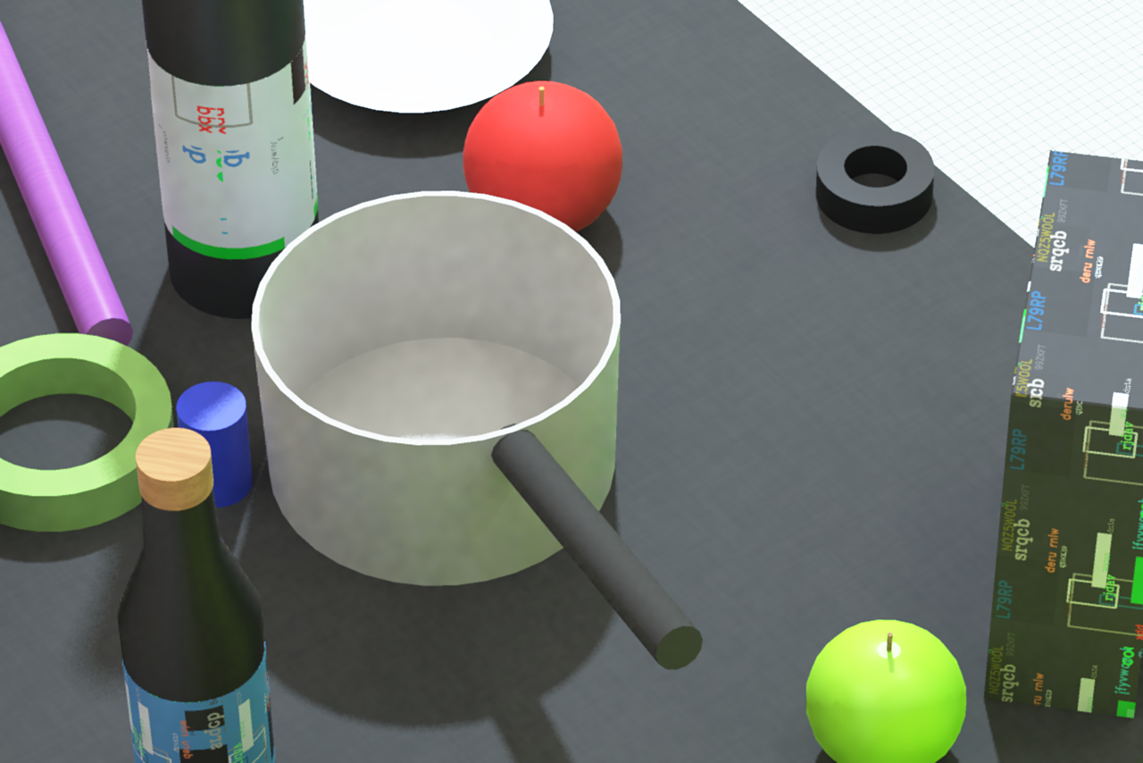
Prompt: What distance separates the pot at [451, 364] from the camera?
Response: ~6.8 ft

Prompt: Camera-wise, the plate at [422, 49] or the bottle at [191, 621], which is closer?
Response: the bottle

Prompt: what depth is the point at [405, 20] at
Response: ~7.4 ft

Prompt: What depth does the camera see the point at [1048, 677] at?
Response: ~6.2 ft

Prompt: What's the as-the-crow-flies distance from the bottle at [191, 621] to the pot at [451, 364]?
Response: ~1.2 ft

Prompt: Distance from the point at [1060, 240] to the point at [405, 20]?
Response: ~1.7 ft

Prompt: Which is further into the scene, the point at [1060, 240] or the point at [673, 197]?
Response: the point at [673, 197]

